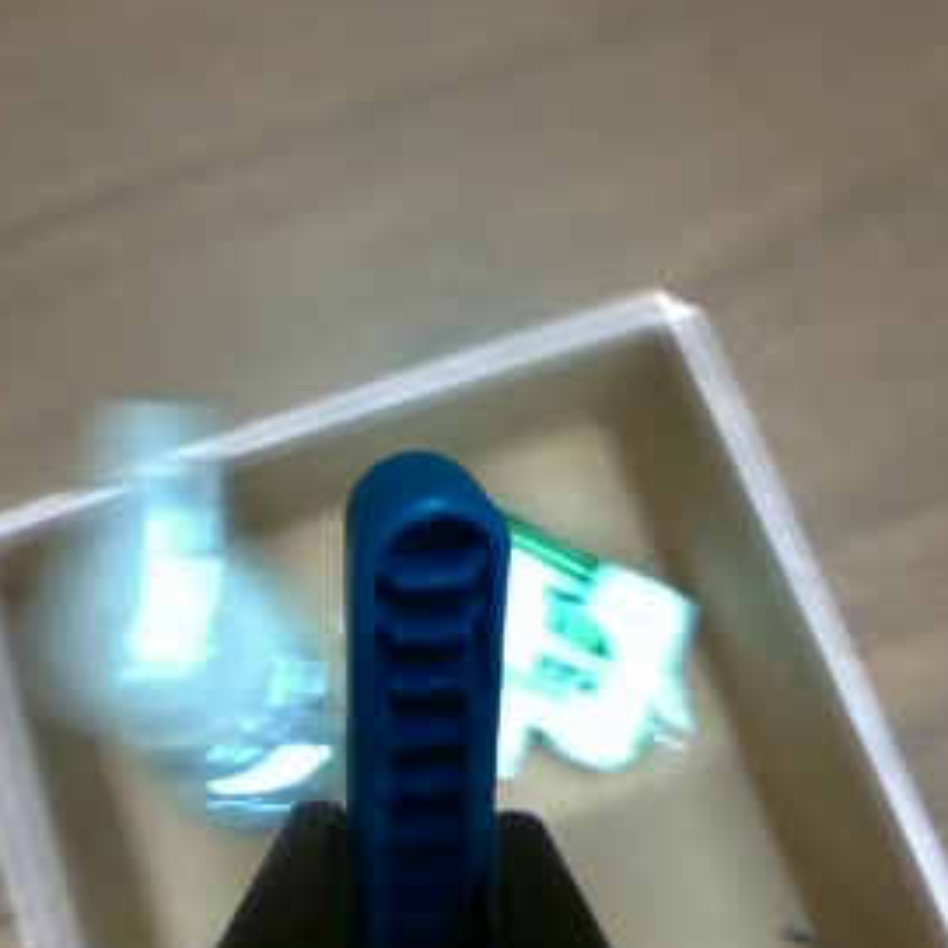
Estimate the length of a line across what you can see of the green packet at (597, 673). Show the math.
Physical span ≈ 5.9 cm
Endpoints: (593, 768), (602, 562)
Span in pixels = sqrt((602 - 593)^2 + (768 - 562)^2) = 206 px
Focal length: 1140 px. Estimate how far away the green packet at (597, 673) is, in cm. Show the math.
Distance = focal length * physical span / span in pixels = 1140 * 5.9 / 206 = 32.7 cm
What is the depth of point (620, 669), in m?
0.32
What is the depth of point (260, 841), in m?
0.34
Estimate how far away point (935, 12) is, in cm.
41.9
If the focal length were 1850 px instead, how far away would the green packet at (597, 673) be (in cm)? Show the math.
Distance = focal length * physical span / span in pixels = 1850 * 5.9 / 206 = 53.0 cm
